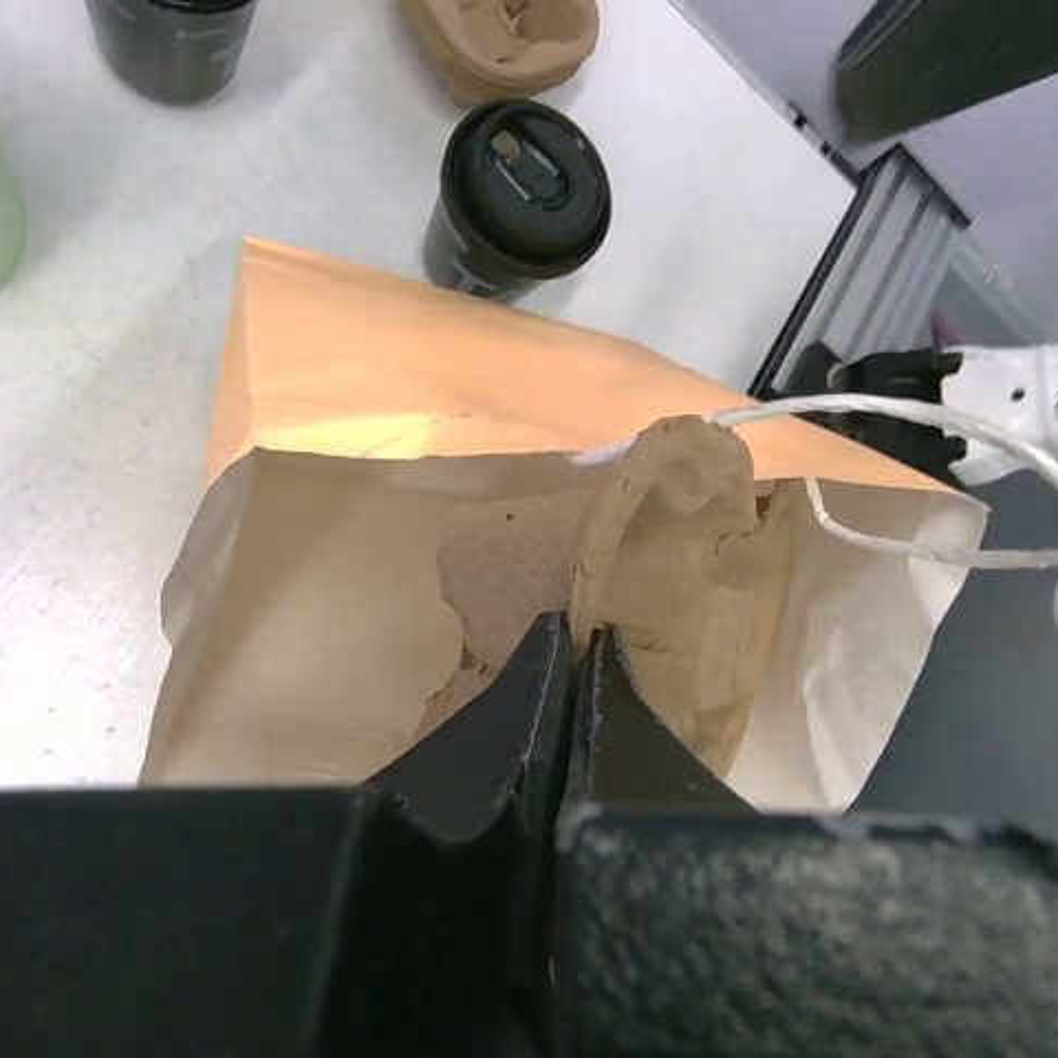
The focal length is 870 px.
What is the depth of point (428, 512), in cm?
19.3
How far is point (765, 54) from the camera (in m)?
0.652
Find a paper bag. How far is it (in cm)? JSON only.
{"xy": [384, 402], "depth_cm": 20.4}
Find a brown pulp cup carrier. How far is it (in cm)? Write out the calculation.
Pixel: (497, 49)
Endpoints: (426, 52), (589, 52)
Size in the image = 589 - 426 = 163 px
Actual size: about 9.2 cm
Depth = focal length * actual size / size in the image = 870 * 9.2 / 163 = 49.1 cm
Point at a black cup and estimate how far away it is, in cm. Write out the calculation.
Pixel: (521, 214)
Endpoints: (502, 298), (544, 107)
Size in the image = sqrt((544 - 502)^2 + (298 - 107)^2) = 196 px
Actual size: about 9.4 cm
Depth = focal length * actual size / size in the image = 870 * 9.4 / 196 = 41.7 cm
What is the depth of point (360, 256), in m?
0.481
